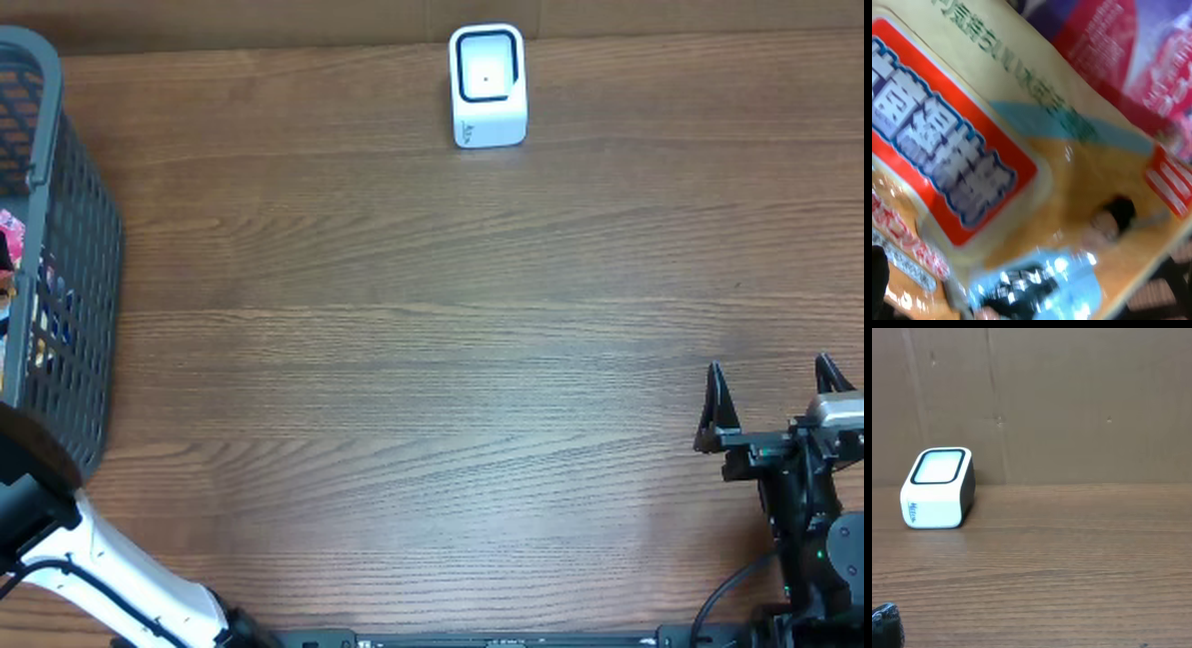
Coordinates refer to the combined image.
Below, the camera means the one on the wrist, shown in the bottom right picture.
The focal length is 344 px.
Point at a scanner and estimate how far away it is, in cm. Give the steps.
Position in the image: (938, 489)
Edge pixels: (902, 488), (974, 488)
Size in the image = 974 - 902 = 72 px
Real size ≈ 10.9 cm
Depth = focal length · real size / size in the image = 344 · 10.9 / 72 = 52.1 cm
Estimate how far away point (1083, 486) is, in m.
0.633
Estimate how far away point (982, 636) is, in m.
0.325
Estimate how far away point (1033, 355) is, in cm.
56.4
